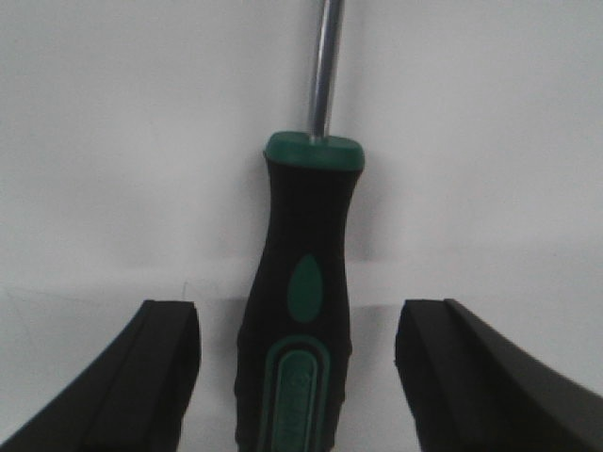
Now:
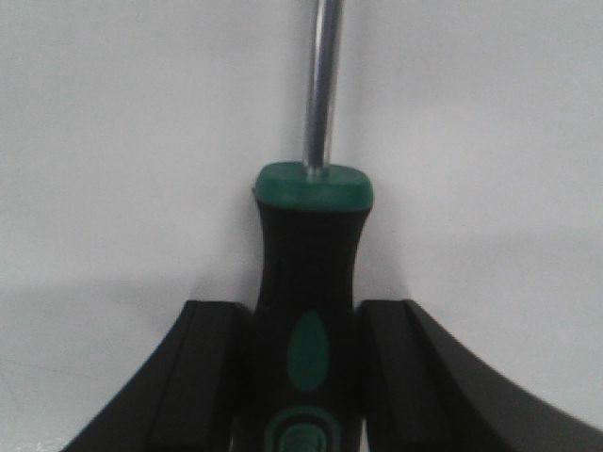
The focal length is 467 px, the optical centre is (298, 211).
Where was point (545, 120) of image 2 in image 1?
[484, 76]
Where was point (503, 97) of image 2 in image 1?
[449, 57]
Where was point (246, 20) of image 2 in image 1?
out of view
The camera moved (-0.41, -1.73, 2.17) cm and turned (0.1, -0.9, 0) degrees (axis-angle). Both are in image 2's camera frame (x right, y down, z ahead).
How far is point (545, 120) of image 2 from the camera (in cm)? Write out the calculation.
In image 1: (484, 76)
Lens distortion: small
With the camera's turn undone = (484, 76) rotated by (-0.1, 0.9, 0) degrees = (492, 76)
Parallax in x = 492 - 545 = -53 px
Pixels from centre = 492 - 298 = 194 px
Depth = (focal length × move right - pixels from centre × move ahead) / parallax = (467 × (-0.41) - 194 × 2.17) / (-53) = (-191.47 - 420.98) / (-53) = -612.45 / (-53) = 11.6 cm
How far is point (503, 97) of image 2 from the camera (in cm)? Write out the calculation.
In image 1: (449, 57)
Lens distortion: small
With the camera's turn undone = (449, 57) rotated by (-0.1, 0.9, 0) degrees = (457, 57)
Parallax in x = 457 - 503 = -46 px
Pixels from centre = 457 - 298 = 159 px
Depth = (focal length × move right - pixels from centre × move ahead) / parallax = (467 × (-0.41) - 159 × 2.17) / (-46) = (-191.47 - 345.03) / (-46) = -536.5 / (-46) = 11.7 cm
